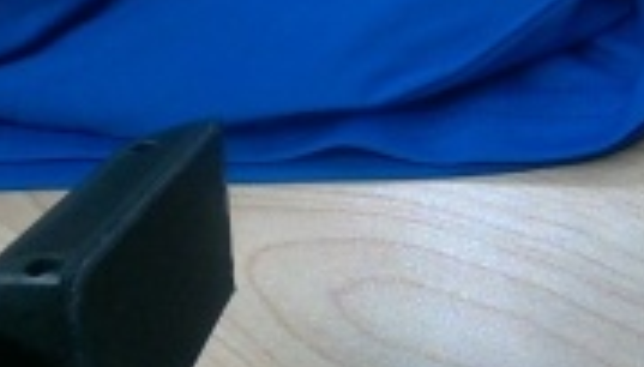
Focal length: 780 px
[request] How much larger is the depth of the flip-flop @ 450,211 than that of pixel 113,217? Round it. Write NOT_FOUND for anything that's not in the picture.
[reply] NOT_FOUND
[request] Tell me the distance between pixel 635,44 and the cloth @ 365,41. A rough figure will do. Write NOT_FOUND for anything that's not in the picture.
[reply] 55 mm.
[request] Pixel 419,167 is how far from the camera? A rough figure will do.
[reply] 158 mm.
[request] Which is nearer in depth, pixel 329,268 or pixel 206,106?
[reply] Pixel 329,268.
